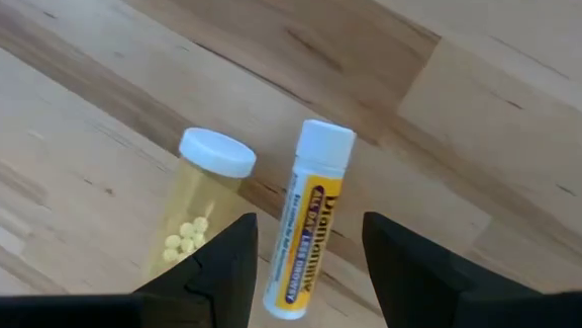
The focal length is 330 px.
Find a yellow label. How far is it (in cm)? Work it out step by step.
Pixel: (307, 225)
Endpoints: (291, 310), (324, 177)
Apparent size = sqrt((324 - 291)**2 + (310 - 177)**2) = 137 px
True size ~ 5.0 cm
Distance = focal length * true size / apparent size = 330 * 5.0 / 137 = 12.0 cm
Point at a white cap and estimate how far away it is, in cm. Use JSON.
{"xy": [217, 152], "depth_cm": 11.7}
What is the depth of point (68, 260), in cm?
15.2
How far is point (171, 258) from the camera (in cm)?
14.2
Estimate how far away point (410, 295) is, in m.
0.075
